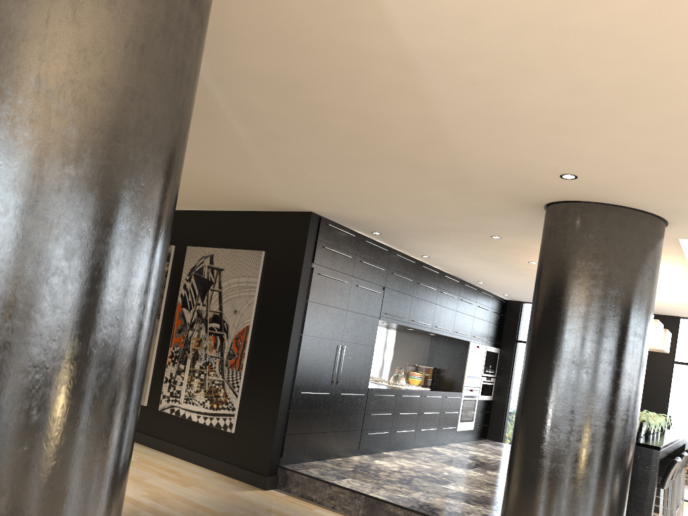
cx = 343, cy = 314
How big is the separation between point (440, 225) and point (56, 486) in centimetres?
482

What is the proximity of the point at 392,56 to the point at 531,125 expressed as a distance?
880mm

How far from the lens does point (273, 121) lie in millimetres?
3485

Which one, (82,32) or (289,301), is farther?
(289,301)

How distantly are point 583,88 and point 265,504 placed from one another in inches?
164

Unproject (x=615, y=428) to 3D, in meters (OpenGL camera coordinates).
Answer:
(1.84, -0.77, -4.01)

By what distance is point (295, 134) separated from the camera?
3.66 meters

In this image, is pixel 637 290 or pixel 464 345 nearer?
pixel 637 290

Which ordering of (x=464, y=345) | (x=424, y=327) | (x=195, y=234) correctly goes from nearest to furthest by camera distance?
(x=195, y=234) → (x=424, y=327) → (x=464, y=345)

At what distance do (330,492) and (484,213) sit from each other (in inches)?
112

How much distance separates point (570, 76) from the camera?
241 centimetres

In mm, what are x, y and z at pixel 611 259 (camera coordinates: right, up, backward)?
(1813, 378, -4016)

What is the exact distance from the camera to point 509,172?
371 cm

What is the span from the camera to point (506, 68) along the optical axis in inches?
95.8

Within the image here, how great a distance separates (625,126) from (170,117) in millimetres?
2378

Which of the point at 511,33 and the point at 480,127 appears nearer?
the point at 511,33

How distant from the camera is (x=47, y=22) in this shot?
0.99 m

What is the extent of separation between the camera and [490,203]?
4488 millimetres

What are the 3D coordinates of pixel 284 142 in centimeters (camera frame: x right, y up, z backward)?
(-39, 112, -385)

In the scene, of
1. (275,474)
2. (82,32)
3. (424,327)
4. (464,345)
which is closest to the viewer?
(82,32)

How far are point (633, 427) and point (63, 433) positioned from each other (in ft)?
13.1

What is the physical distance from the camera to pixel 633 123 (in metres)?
2.75

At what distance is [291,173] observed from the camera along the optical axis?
15.0 feet
